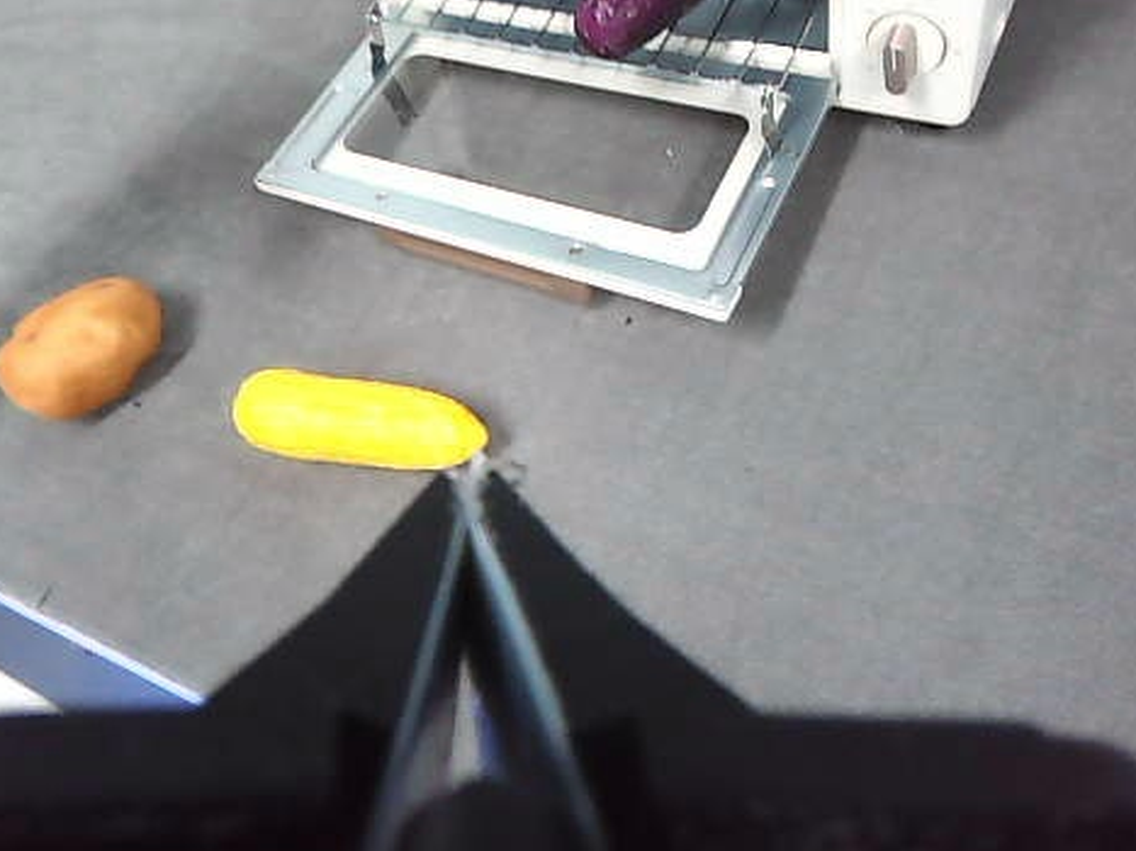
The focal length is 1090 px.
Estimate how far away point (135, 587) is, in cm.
55.0
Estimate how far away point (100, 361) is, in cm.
58.8
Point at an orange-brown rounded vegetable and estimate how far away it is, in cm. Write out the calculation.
Pixel: (76, 351)
Opposite edges: (56, 299), (107, 401)
Span in pixels = √((107 - 56)² + (401 - 299)²) = 114 px
Real span ≈ 6.2 cm
Depth = focal length · real span / span in pixels = 1090 · 6.2 / 114 = 59.3 cm
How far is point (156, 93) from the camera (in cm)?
76.6
